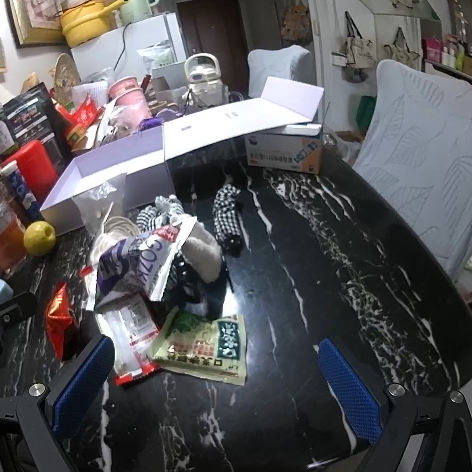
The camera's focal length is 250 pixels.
Give me a length estimate for the green packet.
A. 0.03 m
B. 0.12 m
C. 0.05 m
D. 0.07 m
D
Which one's further back, the green packet or the tissue carton?
A. the green packet
B. the tissue carton
B
